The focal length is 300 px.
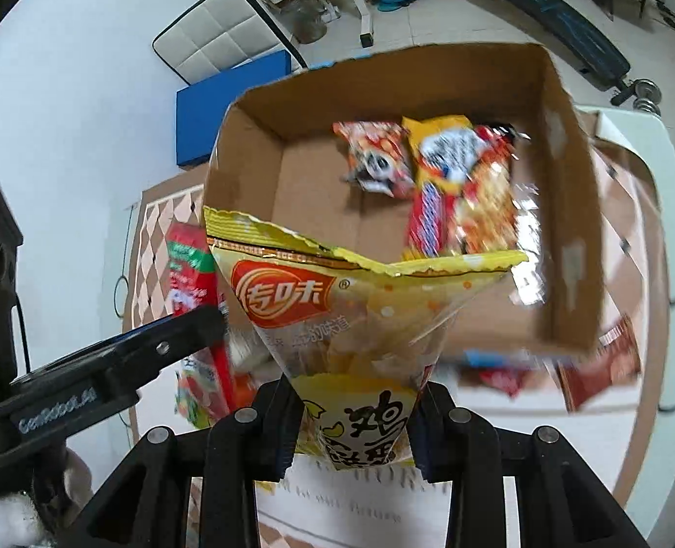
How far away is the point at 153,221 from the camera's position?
0.55 metres

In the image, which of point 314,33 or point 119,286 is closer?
point 119,286

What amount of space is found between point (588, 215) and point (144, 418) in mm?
773

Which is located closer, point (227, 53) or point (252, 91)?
point (252, 91)

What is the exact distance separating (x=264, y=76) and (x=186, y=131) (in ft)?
1.11

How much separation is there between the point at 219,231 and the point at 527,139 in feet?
1.09

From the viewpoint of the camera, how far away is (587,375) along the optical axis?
210 mm

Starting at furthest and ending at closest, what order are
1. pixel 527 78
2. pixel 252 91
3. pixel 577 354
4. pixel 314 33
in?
pixel 314 33
pixel 252 91
pixel 527 78
pixel 577 354

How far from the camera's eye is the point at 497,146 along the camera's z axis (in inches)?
9.89

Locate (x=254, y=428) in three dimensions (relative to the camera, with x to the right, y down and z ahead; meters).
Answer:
(-0.023, 0.042, 0.073)

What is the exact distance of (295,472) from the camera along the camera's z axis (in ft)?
1.09

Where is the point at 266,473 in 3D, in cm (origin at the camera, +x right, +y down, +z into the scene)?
(-1.9, 5.1, 6.4)

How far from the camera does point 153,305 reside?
1.671 feet

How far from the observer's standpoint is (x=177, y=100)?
89.2cm

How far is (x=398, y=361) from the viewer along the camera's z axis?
0.07 metres

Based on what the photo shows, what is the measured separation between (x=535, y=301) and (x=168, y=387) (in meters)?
0.57

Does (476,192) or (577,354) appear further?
(476,192)

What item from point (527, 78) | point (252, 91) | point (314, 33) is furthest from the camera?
point (314, 33)

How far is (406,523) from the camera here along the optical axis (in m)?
0.26

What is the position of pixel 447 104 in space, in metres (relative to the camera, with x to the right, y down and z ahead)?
(0.123, -0.196, 0.290)

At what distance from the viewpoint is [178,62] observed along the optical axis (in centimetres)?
81.6

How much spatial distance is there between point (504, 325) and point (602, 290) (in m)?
0.12

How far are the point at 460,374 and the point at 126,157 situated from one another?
1.07 metres
